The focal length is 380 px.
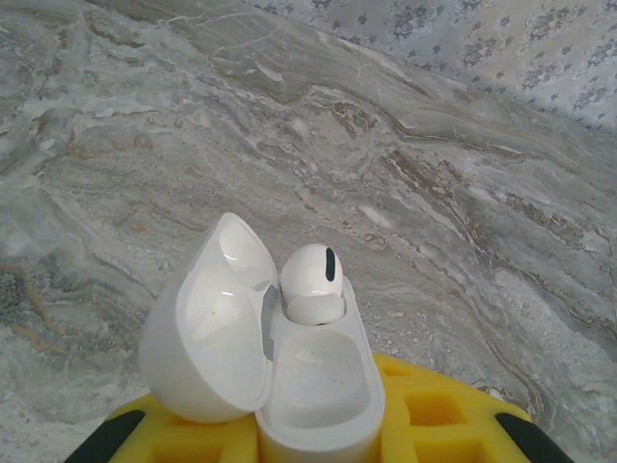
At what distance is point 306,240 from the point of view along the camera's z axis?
299 mm

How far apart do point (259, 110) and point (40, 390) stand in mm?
263

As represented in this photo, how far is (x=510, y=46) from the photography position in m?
0.506

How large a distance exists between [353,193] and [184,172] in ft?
0.480

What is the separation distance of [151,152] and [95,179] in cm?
4.5

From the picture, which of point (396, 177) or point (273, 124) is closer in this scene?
point (273, 124)

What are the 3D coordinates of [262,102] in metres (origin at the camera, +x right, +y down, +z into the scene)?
(-0.041, -0.120, 0.351)

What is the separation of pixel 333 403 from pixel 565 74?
2.207ft

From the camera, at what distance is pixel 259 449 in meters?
0.059

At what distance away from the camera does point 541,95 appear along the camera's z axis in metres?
0.582

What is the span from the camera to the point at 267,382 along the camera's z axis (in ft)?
0.205

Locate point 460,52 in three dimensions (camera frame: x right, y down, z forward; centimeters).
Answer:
(20.9, -24.3, 50.9)

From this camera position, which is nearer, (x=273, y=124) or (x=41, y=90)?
(x=41, y=90)

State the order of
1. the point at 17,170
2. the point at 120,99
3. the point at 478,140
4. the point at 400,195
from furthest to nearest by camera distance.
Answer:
the point at 478,140
the point at 400,195
the point at 120,99
the point at 17,170

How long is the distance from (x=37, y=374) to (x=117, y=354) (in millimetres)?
38

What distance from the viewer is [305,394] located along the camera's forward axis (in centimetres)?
6.2

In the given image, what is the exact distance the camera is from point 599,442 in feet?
1.048

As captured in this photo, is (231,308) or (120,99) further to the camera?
(120,99)

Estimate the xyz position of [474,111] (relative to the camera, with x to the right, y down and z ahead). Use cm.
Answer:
(22.3, -15.9, 49.7)

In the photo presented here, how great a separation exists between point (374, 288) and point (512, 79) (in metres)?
0.444

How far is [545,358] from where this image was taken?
340mm

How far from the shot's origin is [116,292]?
0.748 ft

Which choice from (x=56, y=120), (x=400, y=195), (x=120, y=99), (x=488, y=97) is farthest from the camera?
(x=488, y=97)
